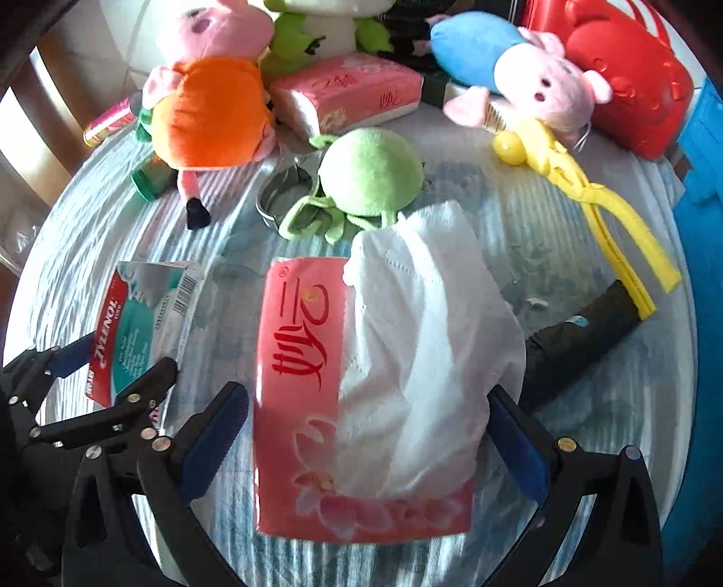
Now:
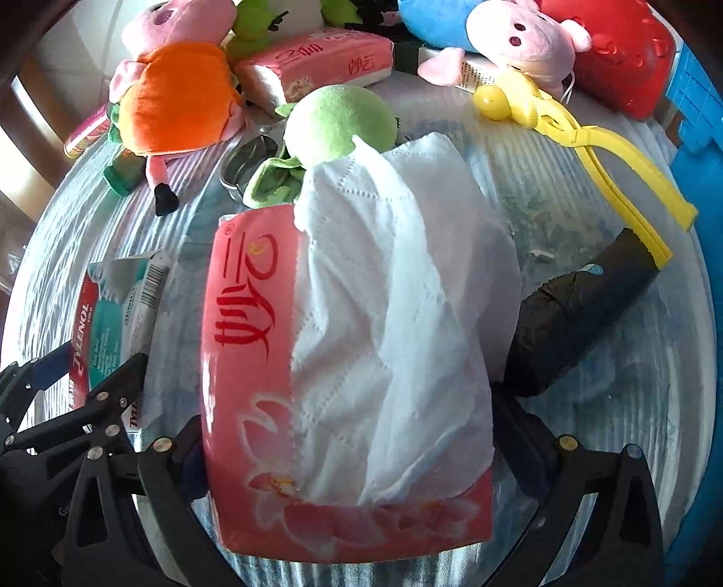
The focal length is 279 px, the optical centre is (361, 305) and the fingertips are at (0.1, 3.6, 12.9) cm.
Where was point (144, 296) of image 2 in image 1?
[177, 304]
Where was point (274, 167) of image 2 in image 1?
[311, 204]
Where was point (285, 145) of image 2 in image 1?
[320, 182]
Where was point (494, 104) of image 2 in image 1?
[511, 151]
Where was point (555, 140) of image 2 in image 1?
[563, 191]
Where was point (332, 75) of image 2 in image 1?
[365, 109]
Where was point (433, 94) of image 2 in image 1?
[455, 132]
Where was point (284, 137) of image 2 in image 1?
[319, 172]
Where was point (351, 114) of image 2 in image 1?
[385, 164]
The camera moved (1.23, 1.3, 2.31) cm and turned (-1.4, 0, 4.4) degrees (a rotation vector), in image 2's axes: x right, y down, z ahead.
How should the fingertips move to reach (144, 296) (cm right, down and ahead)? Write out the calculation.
Same point in image 1: (177, 304)
Lens distortion: too large to triangulate
Estimated depth ~ 12.8 cm
Right of the camera ~ -12.8 cm
Down from the camera ~ -0.5 cm
Offset = (right, down, depth) - fingertips = (-12.8, -0.5, 12.8) - (0.1, 3.6, 12.9) = (-12.9, -4.1, -0.1) cm
If I closed now, would that point be between the fingertips? no
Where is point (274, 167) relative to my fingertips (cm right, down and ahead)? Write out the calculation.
Same point in image 1: (311, 204)
Lens distortion: too large to triangulate
Estimated depth ~ 13.4 cm
Right of the camera ~ -4.7 cm
Down from the camera ~ -7.6 cm
Offset = (right, down, depth) - fingertips = (-4.7, -7.6, 13.4) - (0.1, 3.6, 12.9) = (-4.8, -11.2, 0.5) cm
If I closed now, would that point be between the fingertips? no
